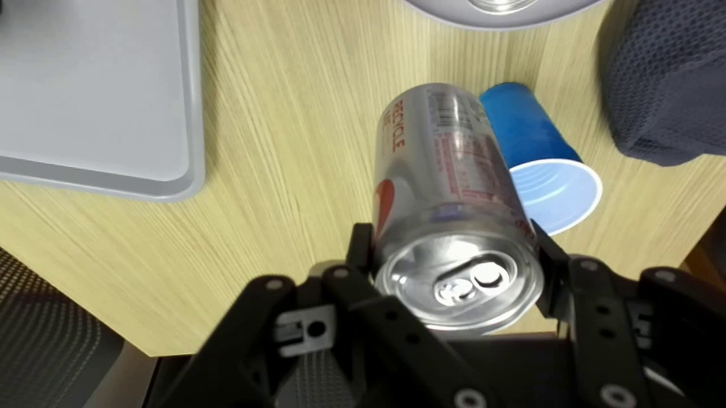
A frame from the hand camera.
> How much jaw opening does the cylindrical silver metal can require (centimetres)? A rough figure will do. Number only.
5
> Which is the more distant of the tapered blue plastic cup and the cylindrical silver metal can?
tapered blue plastic cup
